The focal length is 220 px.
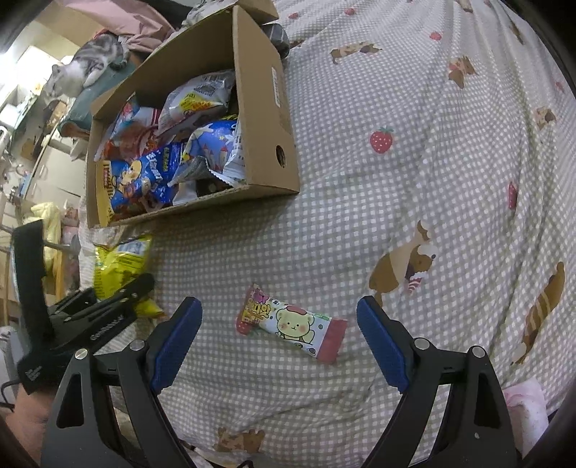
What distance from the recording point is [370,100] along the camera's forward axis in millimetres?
184

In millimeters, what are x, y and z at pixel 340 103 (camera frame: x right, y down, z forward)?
(66, -147, 201)

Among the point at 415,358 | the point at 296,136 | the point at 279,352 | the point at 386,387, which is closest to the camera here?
the point at 415,358

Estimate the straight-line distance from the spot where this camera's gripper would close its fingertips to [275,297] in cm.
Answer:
5.8

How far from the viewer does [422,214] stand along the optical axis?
0.471ft

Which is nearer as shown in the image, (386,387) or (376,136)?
(386,387)

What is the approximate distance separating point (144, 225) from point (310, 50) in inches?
14.20

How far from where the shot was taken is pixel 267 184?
0.142 meters

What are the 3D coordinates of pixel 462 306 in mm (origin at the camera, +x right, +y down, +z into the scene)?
(136, 49, 115)

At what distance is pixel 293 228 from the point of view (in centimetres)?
19.0

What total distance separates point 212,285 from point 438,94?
30.4 cm

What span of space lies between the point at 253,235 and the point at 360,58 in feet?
0.852

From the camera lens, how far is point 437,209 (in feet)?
0.449

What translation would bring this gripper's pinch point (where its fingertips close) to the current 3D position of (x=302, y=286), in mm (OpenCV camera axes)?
(18, 2, 48)

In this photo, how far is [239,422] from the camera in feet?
0.509

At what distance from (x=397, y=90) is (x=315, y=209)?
0.163 m

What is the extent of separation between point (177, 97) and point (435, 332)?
0.330 m

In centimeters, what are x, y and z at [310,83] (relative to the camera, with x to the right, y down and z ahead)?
(4.0, -19.5, 22.5)

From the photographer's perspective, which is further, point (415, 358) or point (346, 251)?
point (346, 251)

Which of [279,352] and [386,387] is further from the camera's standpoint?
[279,352]

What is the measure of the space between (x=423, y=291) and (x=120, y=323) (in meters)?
0.227

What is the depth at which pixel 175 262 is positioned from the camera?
0.782ft

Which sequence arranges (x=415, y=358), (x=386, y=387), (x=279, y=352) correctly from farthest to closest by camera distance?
(x=279, y=352), (x=386, y=387), (x=415, y=358)

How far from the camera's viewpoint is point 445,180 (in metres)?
0.136

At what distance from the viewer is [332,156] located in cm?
19.5

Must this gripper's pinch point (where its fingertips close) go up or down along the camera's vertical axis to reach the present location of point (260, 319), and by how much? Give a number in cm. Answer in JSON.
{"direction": "down", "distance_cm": 3.2}

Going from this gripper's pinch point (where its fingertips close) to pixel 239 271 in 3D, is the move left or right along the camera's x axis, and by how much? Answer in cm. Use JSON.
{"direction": "left", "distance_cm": 3.8}
